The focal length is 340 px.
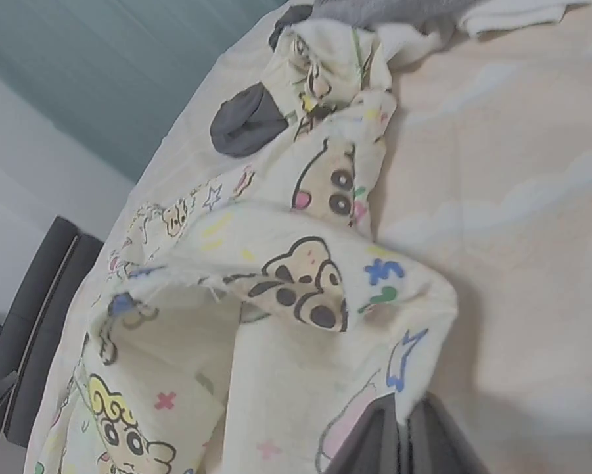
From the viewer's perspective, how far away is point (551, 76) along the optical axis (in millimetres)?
115

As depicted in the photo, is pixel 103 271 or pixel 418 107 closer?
pixel 418 107

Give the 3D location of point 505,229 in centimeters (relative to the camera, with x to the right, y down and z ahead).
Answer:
(7.1, -0.2, 10.2)

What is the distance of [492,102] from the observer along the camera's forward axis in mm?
135

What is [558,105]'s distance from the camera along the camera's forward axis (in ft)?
0.348

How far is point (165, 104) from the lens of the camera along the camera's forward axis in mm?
1759

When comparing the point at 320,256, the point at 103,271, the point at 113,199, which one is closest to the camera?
the point at 320,256

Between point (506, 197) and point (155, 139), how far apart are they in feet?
7.004

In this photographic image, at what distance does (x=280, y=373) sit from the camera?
0.379 feet

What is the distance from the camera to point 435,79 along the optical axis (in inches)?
6.93

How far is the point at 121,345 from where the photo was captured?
118 millimetres

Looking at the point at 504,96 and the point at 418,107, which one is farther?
the point at 418,107

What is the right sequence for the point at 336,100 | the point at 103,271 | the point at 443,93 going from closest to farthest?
the point at 443,93
the point at 336,100
the point at 103,271

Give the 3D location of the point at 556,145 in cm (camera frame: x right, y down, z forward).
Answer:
(9.6, -3.5, 10.0)

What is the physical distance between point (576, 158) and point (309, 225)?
100 millimetres

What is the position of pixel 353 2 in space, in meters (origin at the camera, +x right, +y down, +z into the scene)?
(0.031, -0.156, 0.197)

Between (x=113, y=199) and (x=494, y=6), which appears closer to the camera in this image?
(x=494, y=6)

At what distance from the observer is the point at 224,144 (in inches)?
13.57

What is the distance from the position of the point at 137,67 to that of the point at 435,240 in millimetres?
1891

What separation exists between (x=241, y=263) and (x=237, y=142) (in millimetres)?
232

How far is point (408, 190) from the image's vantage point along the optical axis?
14.7 centimetres

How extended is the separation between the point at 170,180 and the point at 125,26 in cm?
139.2

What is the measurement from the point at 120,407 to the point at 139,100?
1964mm
